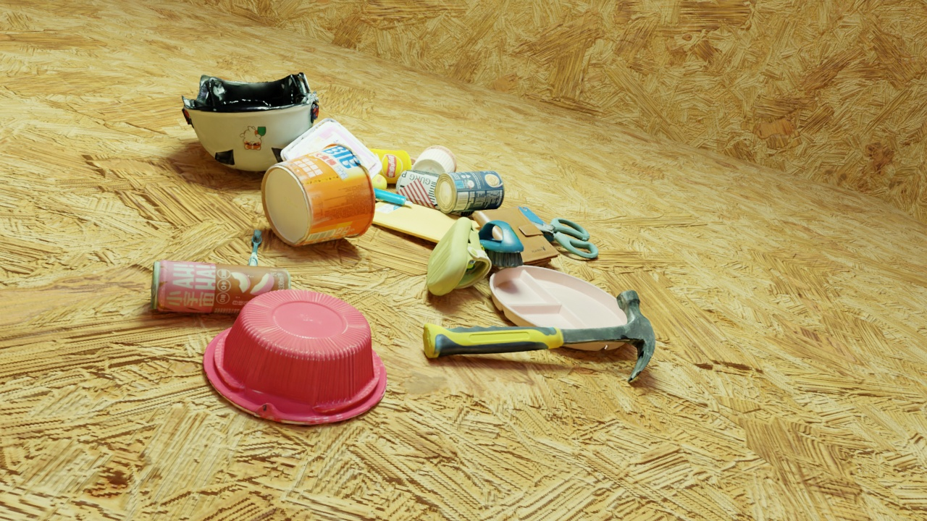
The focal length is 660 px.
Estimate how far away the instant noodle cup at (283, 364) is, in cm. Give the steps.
Opposite edges: (203, 364), (384, 364)
True span across the line of sight: about 19.0 cm
Apparent span = 384 - 203 = 181 px
Depth = focal length * true span / apparent span = 660 * 19.0 / 181 = 69.3 cm
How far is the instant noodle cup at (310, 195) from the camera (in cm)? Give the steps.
Opposite edges: (262, 196), (375, 196)
True span across the line of sight: about 16.8 cm
Apparent span = 375 - 262 = 113 px
Depth = focal length * true span / apparent span = 660 * 16.8 / 113 = 98.1 cm
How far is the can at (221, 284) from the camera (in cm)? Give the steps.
Opposite edges: (152, 281), (291, 288)
True span across the line of sight: about 16.0 cm
Apparent span = sqrt((291 - 152)^2 + (288 - 281)^2) = 139 px
Depth = focal length * true span / apparent span = 660 * 16.0 / 139 = 76.0 cm
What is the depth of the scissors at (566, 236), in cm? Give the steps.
Opposite edges: (535, 223), (597, 256)
True span across the line of sight: about 13.3 cm
Apparent span = sqrt((597 - 535)^2 + (256 - 223)^2) = 70 px
Depth = focal length * true span / apparent span = 660 * 13.3 / 70 = 125.4 cm
